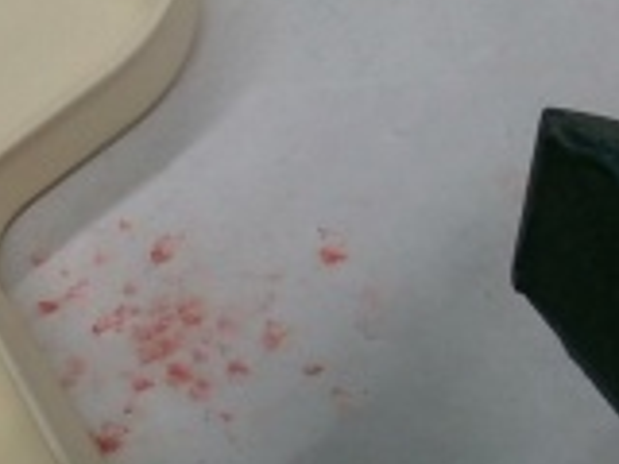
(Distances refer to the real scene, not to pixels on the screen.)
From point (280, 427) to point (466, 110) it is 0.07 m.
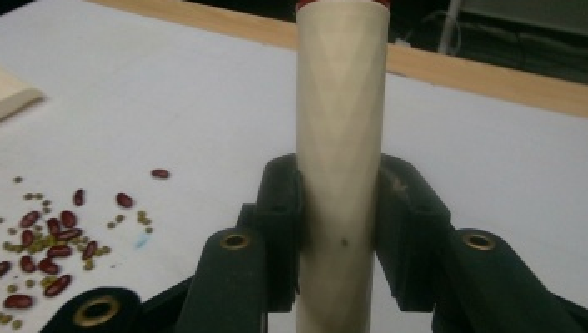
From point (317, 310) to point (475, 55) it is 1.79 m.
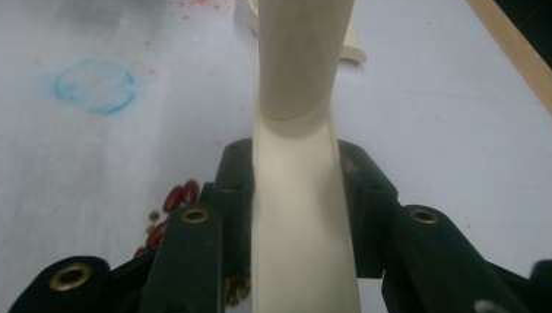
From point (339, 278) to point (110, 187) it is 0.14 m.
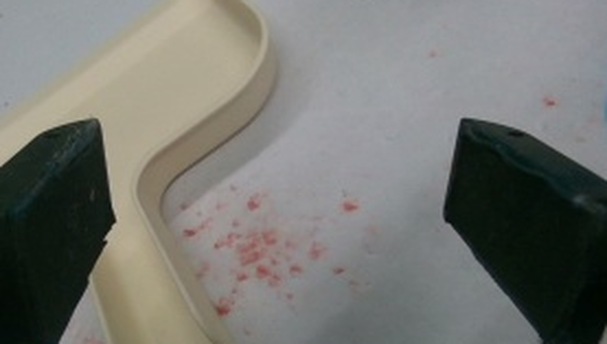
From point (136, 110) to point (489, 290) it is 0.15 m.
